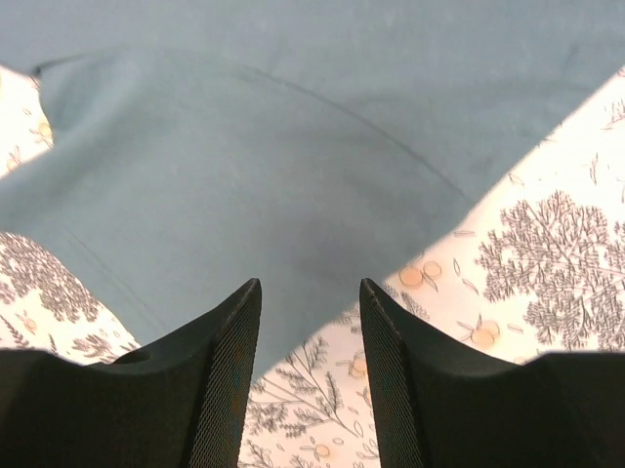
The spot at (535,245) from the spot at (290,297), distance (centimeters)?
Approximately 12.3 cm.
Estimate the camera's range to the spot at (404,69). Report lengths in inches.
I'd say 6.5 in.
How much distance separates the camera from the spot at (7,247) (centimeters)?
The spot at (7,247) sits about 25.3 cm away.
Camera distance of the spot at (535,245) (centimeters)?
Depth: 17.3 cm.
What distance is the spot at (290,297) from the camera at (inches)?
Roughly 8.3 in from the viewpoint.
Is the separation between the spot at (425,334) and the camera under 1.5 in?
No
